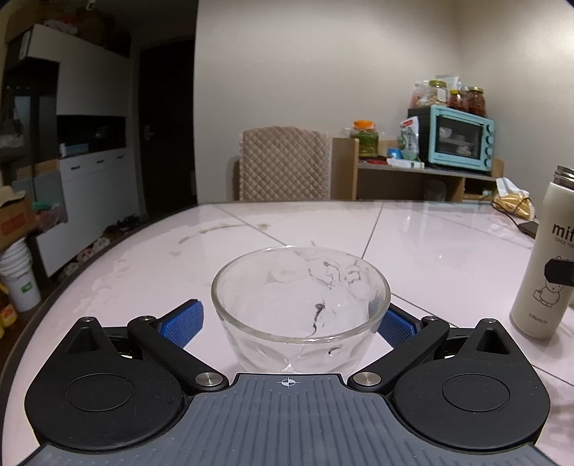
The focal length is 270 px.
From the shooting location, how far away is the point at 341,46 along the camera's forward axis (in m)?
1.174

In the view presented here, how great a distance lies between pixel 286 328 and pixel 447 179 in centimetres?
133.9

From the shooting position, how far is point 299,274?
0.154m

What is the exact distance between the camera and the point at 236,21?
1095mm

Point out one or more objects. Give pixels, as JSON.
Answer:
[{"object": "clear glass cup", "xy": [299, 304]}]

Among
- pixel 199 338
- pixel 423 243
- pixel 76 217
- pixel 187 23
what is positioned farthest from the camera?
pixel 187 23

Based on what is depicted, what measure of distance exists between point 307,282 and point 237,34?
1.472m

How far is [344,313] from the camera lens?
0.457 feet

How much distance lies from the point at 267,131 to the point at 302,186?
0.308 m

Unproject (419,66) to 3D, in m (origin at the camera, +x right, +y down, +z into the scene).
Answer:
(0.754, -0.970, 1.216)

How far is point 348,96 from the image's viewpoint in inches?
50.02

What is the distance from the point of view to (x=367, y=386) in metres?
0.060

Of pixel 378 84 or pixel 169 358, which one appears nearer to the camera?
pixel 169 358

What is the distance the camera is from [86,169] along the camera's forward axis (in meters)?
1.794

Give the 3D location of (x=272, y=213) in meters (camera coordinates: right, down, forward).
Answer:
(-0.034, -0.041, 0.550)

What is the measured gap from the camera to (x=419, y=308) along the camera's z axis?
0.248m

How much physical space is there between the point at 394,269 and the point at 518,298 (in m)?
0.167

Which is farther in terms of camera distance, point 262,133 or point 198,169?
point 198,169
